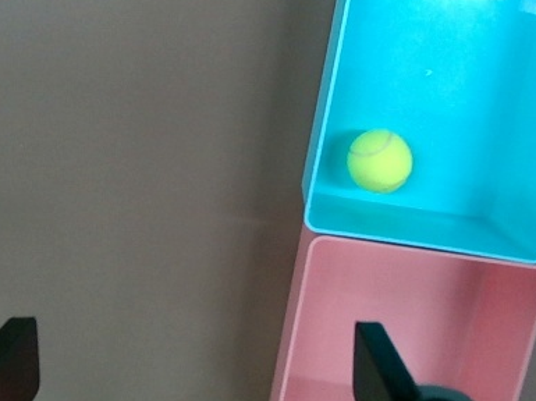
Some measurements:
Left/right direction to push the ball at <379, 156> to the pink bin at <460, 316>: right.
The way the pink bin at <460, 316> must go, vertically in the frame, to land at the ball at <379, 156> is up.
